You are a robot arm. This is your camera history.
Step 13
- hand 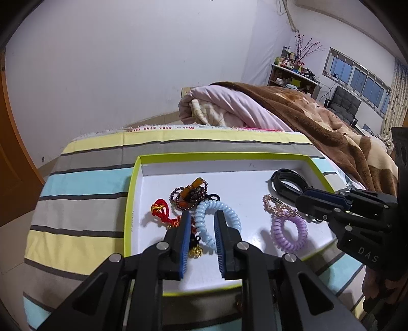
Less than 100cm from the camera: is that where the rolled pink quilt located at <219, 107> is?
Yes.
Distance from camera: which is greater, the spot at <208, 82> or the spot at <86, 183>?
The spot at <208, 82>.
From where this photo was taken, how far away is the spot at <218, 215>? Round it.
11cm.
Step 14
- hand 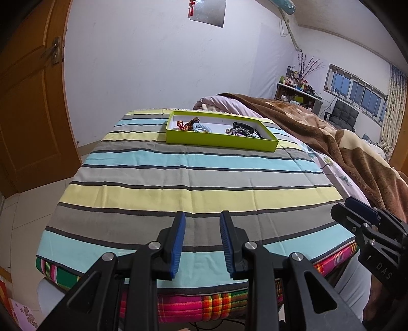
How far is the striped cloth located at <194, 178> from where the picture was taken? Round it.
26cm.
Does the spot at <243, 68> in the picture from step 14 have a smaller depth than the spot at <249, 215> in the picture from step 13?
No.
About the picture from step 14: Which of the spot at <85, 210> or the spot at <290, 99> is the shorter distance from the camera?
The spot at <85, 210>.
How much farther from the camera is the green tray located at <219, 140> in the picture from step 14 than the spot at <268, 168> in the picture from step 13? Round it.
11cm.
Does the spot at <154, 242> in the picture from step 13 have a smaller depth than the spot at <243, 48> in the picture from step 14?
Yes.
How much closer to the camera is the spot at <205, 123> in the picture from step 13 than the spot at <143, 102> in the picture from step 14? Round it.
67cm.
